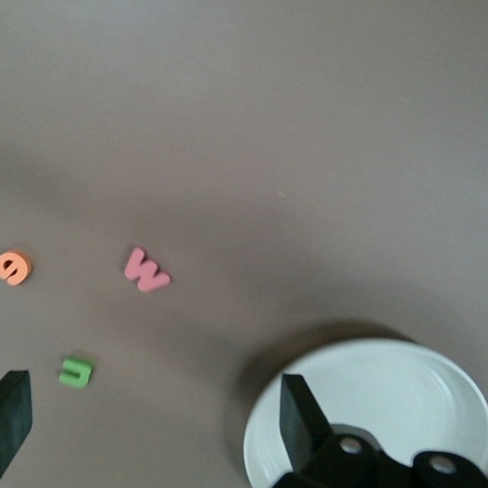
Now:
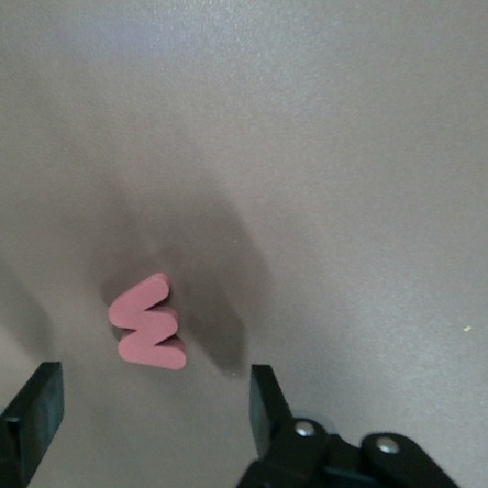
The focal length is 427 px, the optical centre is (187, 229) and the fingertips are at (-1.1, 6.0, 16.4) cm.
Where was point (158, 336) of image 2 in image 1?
[151, 274]
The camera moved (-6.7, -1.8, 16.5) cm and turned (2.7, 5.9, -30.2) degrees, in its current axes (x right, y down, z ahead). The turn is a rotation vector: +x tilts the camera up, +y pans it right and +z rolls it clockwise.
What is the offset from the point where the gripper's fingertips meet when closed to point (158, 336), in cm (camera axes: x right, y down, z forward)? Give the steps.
In image 1: (151, 274)
Lens distortion: small
Without the rotation = (151, 274) rotated by (-2.7, -5.9, 30.2) degrees = (84, 258)
Shift in y = 258 - 336 = -78 px
Pixels from centre = 258 - 229 = 29 px
Depth = (focal length × move down - pixels from centre × move ahead) / shift = (427 × (-1.8) - 29 × 16.5) / (-78) = (-768.6 - 478.5) / (-78) = -1247.1 / (-78) = 16.0 cm
Right of the camera = (x - centre x) × depth / focal length = (158 - 187) × 16.0 / 427 = -1.1 cm
Down from the camera = (y - centre y) × depth / focal length = (336 - 229) × 16.0 / 427 = 4.0 cm
From the fingertips = (right, down, depth) - fingertips = (-1.1, 4.0, 16.0) - (-1.1, 6.0, 16.4) = (0.0, -2.0, -0.4) cm
Between the fingers? no
